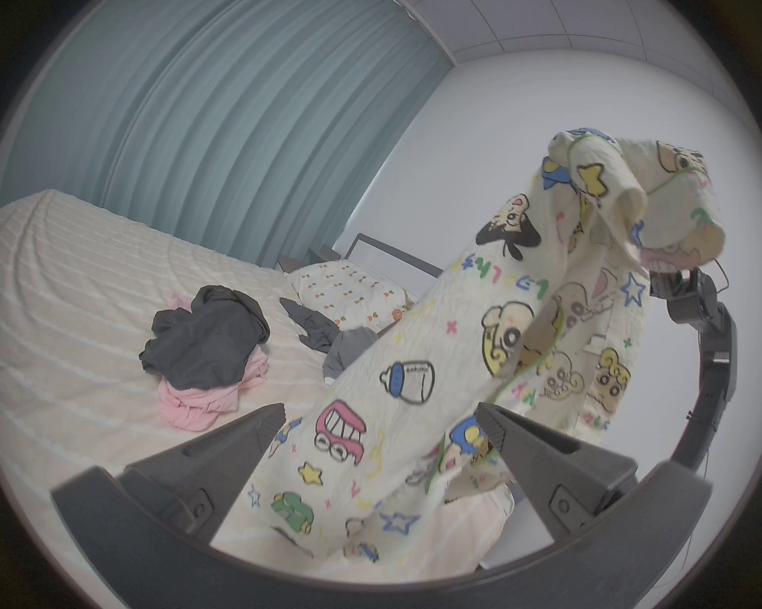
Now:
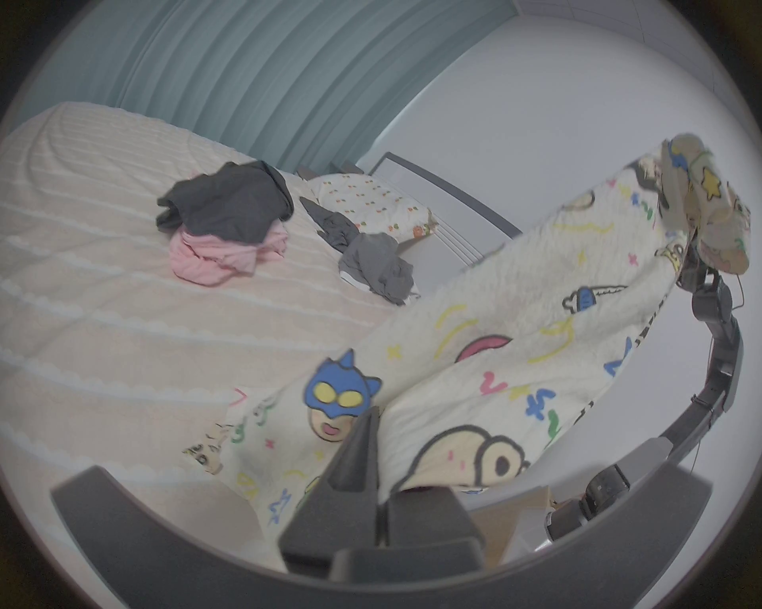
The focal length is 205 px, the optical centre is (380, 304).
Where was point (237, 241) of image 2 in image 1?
[217, 387]
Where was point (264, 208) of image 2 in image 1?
[239, 344]
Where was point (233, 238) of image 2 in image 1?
[213, 385]
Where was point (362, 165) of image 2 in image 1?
[338, 248]
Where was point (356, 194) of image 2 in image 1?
[334, 284]
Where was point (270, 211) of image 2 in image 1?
[245, 345]
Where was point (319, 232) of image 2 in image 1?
[301, 337]
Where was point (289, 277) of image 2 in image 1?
[274, 402]
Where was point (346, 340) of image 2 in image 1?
[336, 459]
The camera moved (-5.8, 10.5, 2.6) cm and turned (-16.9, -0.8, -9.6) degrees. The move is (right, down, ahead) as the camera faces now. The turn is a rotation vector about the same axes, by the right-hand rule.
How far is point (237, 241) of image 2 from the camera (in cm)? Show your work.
In image 1: (217, 387)
Lens distortion: too large to triangulate
Depth by eye ≈ 27.6 cm
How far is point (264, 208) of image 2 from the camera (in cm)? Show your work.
In image 1: (239, 344)
Lens distortion: too large to triangulate
Depth by eye ≈ 33.2 cm
